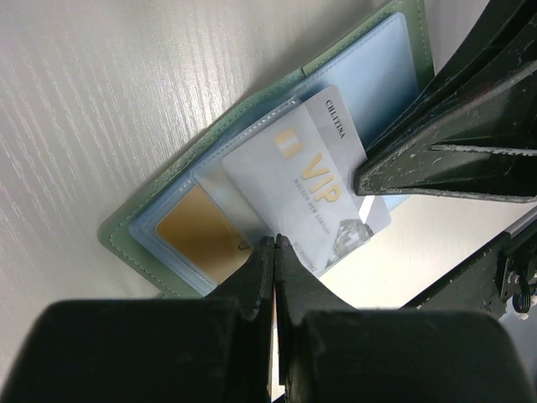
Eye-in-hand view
Prompt: Rotate the picture 90 degrees clockwise: which edge, top or bottom, is the card holder at [114, 235] now closer to?
Response: Top.

Prompt: Would cropping away the left half of the photo leave the part of the card holder at [114, 235] in it?
Response: No.

